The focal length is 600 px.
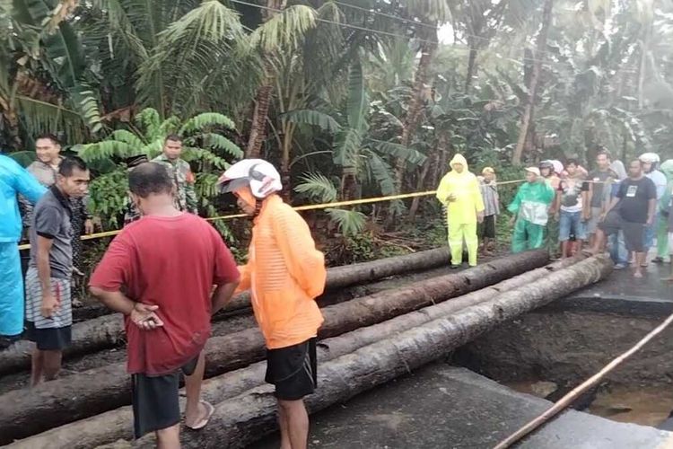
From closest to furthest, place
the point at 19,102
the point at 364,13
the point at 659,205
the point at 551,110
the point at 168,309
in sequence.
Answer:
the point at 168,309, the point at 19,102, the point at 659,205, the point at 364,13, the point at 551,110

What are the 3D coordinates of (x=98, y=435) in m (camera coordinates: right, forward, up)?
(-1.36, 3.42, -1.21)

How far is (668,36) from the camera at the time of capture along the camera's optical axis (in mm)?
26828

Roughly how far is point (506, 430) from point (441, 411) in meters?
0.51

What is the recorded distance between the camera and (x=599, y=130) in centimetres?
1468

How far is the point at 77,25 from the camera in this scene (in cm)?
875

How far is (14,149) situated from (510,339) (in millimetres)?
6750

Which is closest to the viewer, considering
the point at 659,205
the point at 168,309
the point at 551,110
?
the point at 168,309

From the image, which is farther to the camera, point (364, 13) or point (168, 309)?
point (364, 13)

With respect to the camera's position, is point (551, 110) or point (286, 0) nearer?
point (286, 0)

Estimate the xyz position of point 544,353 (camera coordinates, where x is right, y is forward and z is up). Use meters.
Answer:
(2.54, 7.32, -1.57)

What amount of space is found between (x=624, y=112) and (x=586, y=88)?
3.66ft

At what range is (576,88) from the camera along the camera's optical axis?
603 inches

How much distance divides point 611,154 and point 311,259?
1409cm

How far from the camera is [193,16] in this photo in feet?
24.3

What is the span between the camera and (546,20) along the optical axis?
14.7 meters

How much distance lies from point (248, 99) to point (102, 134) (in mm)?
2194

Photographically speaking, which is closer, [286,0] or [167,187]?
[167,187]

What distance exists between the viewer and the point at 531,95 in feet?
48.1

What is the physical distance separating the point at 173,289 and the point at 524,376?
18.2ft

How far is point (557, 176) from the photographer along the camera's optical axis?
9.39 m

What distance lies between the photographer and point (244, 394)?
3.93 meters

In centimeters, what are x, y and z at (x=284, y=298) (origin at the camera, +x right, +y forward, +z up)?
(-28, 321, -40)
